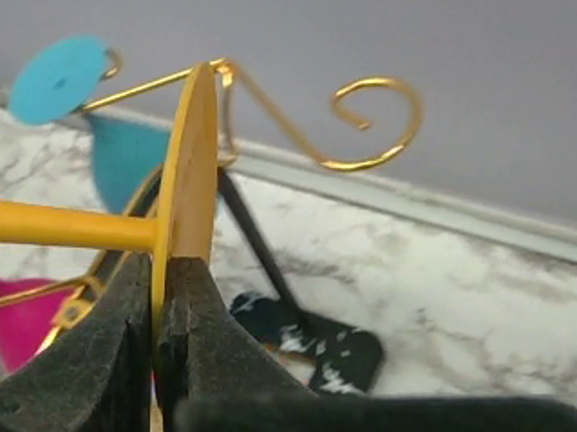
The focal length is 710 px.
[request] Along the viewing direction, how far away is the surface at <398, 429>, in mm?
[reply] It's roughly 35 mm from the lens.
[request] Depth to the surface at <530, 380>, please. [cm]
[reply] Roughly 56 cm from the viewpoint.
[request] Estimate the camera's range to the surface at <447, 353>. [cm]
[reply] Estimated at 59 cm.
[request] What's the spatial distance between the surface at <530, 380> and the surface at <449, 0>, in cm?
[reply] Around 29 cm, point to point.
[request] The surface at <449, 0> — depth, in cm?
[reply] It's 49 cm away.
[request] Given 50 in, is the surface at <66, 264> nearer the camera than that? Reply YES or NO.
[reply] YES.
